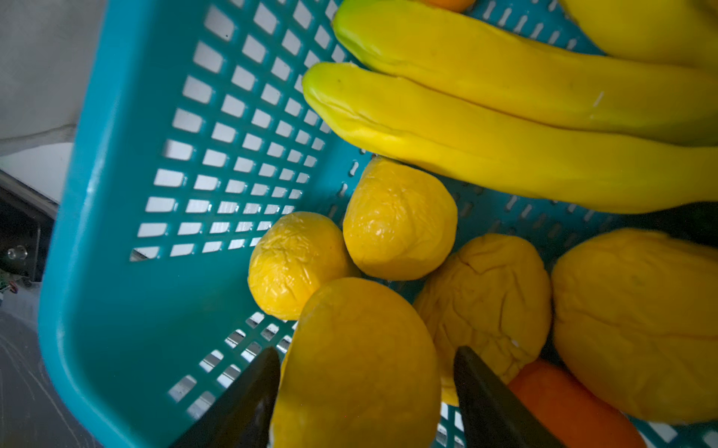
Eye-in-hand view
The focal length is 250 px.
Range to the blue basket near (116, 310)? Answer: Approx. 0.100 meters
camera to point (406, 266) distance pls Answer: Approx. 0.113 meters
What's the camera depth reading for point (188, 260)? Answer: Approx. 0.118 meters
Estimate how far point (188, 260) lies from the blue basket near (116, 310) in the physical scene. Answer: Approx. 0.029 meters
